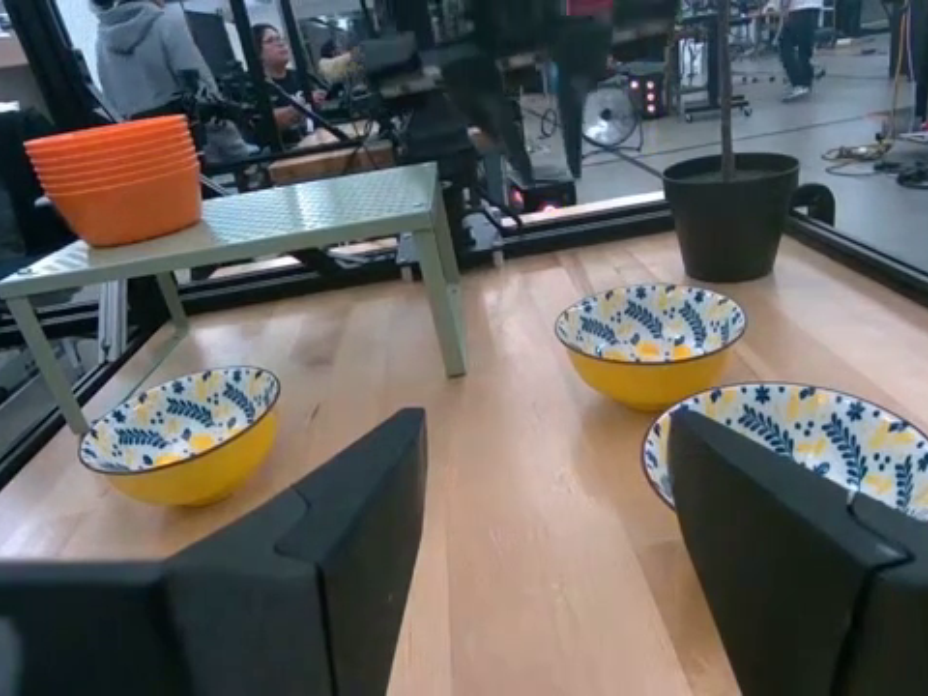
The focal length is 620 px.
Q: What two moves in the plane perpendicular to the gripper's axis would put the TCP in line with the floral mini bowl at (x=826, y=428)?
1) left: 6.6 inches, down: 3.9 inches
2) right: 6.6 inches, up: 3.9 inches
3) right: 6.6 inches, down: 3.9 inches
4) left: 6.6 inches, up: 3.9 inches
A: 3
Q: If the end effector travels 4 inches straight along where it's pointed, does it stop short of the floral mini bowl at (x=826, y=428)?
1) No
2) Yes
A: 2
